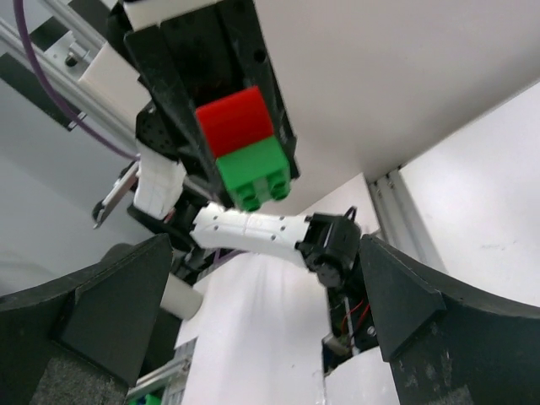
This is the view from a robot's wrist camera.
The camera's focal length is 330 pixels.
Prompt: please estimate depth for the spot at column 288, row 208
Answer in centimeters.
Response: Close to 81.9 centimeters.

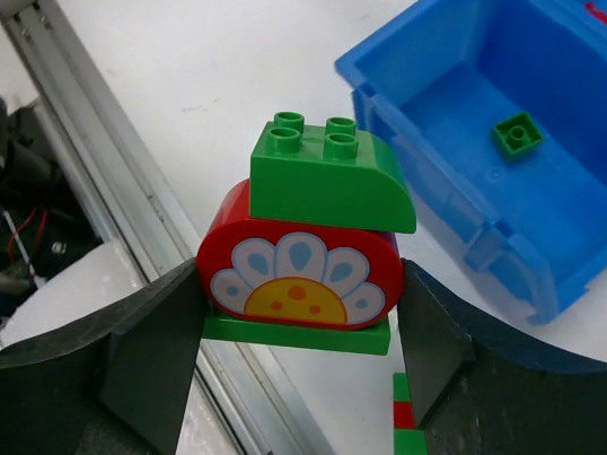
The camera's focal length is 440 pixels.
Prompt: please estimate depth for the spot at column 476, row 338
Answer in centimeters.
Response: Close to 8.1 centimeters.

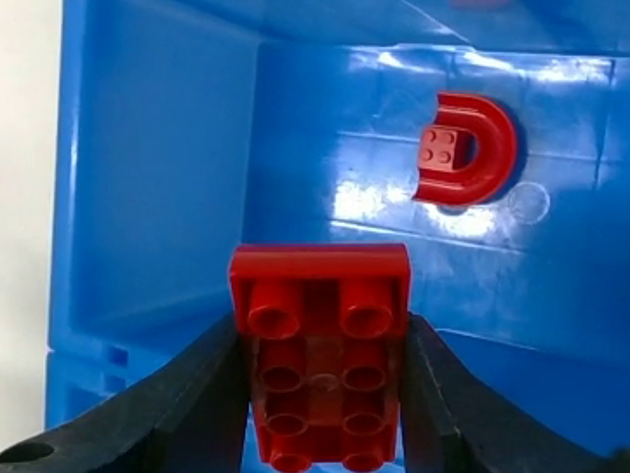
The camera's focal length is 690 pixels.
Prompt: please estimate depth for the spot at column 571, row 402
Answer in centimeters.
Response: Close to 24.7 centimeters.

